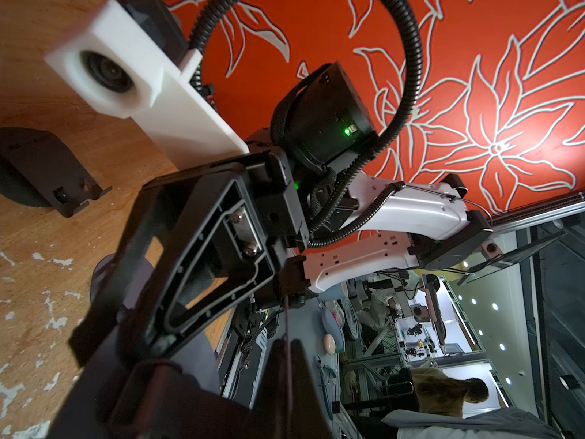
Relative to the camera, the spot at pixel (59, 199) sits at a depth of 254 mm.
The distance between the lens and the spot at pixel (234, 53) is 612 mm.
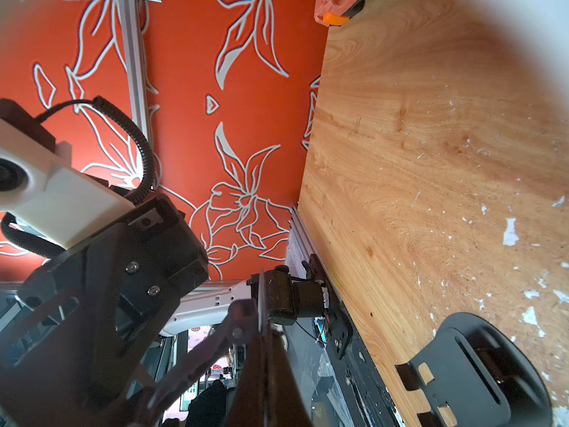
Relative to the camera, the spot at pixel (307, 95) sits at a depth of 620 mm.
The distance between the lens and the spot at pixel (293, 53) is 573 mm.
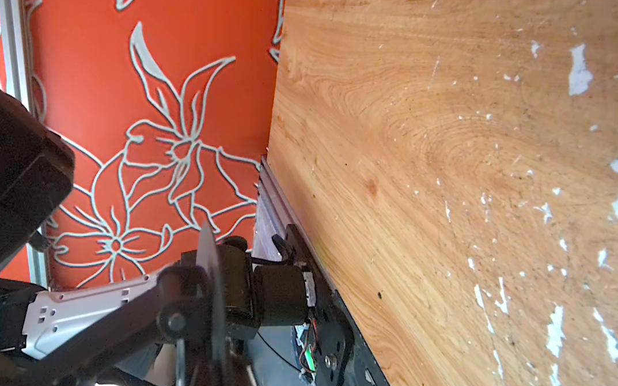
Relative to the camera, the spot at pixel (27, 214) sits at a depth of 121 mm.
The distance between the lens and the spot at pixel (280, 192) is 614 mm.
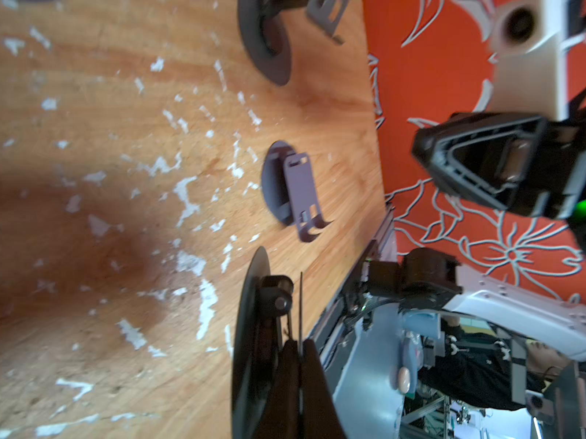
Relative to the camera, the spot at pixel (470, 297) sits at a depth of 362 mm.
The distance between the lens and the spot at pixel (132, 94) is 118 mm.
